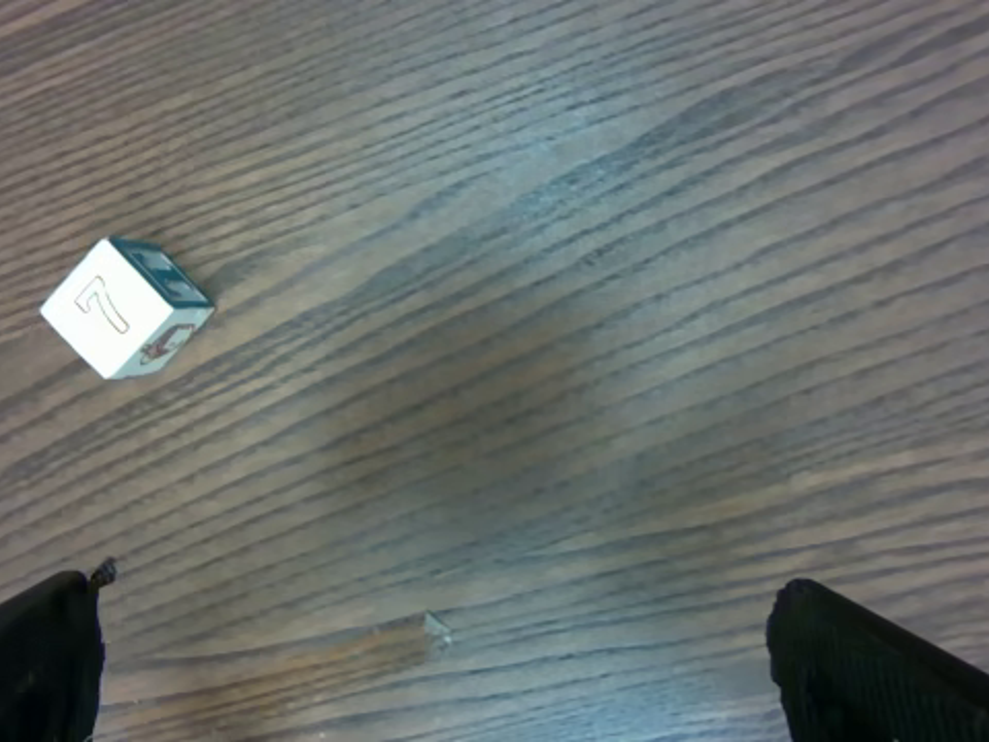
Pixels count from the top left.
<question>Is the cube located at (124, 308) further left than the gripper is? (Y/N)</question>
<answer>Y</answer>
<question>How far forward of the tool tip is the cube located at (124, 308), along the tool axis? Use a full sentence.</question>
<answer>In the gripper's forward direction, the gap from the tips to the cube located at (124, 308) measures 10.6 centimeters.</answer>
